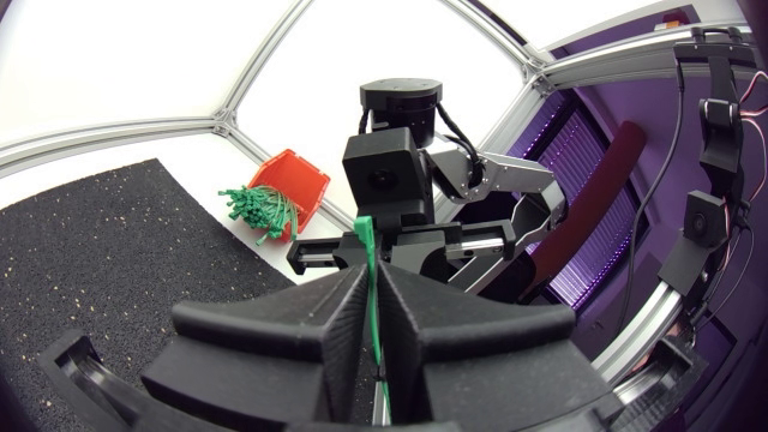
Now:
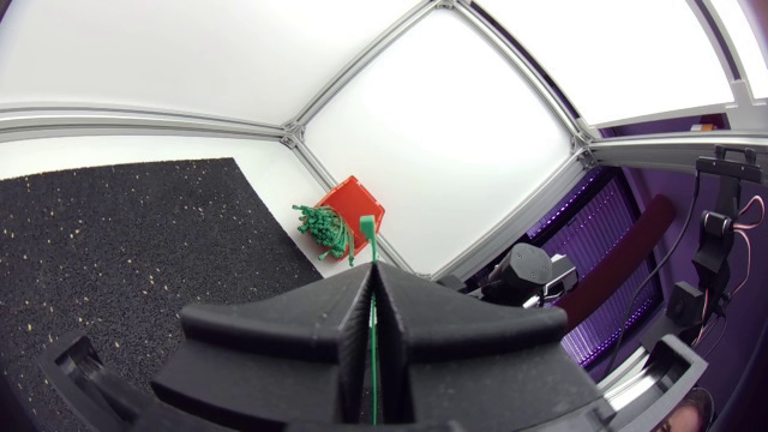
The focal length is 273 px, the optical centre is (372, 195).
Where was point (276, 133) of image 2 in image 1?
[206, 125]
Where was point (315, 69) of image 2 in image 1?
[231, 48]
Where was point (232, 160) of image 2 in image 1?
[155, 160]
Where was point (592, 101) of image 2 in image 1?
[532, 23]
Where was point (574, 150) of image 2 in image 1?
[527, 79]
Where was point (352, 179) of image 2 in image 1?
[288, 153]
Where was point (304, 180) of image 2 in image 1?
[243, 166]
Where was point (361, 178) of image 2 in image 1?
[299, 150]
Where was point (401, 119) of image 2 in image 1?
[331, 79]
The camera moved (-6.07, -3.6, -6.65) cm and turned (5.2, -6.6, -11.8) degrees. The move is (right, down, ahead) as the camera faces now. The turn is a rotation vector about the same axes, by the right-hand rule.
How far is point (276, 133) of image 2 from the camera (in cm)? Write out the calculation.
Same point in image 1: (206, 125)
Lens distortion: too large to triangulate
Estimated depth ≈ 81.6 cm
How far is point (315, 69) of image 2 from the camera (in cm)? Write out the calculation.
Same point in image 1: (231, 48)
Lens distortion: too large to triangulate
Estimated depth ≈ 73.6 cm
